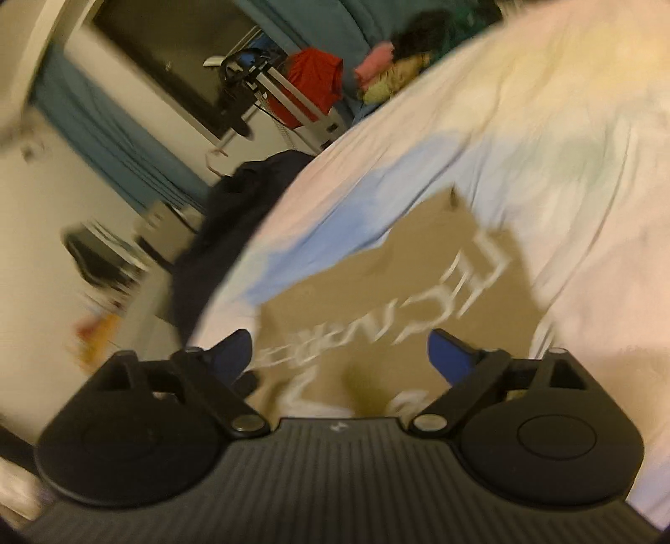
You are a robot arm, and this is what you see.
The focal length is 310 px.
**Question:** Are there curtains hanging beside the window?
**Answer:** Yes, blue-grey curtains hang beside the window.

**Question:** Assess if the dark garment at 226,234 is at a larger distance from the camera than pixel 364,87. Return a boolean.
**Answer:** False

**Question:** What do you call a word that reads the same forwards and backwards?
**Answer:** A palindrome

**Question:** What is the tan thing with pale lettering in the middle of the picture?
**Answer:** It looks like a piece of tan fabric, perhaps a shirt, with pale printed letters.

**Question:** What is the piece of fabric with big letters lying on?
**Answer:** A pastel multicoloured bedspread

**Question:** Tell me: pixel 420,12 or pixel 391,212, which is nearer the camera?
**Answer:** Of pixel 420,12 and pixel 391,212, the camera is closer to pixel 391,212.

